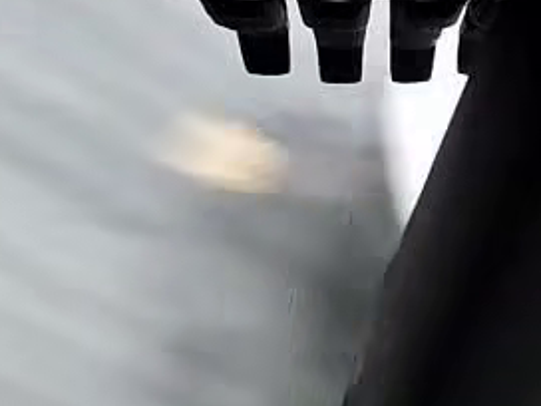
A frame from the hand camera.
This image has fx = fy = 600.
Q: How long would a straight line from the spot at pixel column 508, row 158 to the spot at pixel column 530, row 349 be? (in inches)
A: 1.1 in.
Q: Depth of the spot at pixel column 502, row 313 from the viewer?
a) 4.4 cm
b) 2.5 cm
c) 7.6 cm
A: c)
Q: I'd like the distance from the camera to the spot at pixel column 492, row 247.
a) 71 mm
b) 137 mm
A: a)
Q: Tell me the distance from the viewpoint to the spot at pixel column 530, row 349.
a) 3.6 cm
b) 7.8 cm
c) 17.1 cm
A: b)
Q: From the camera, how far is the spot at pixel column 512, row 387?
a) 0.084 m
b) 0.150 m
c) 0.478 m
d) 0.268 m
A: a)
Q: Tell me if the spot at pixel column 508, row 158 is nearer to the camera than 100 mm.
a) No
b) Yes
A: b)
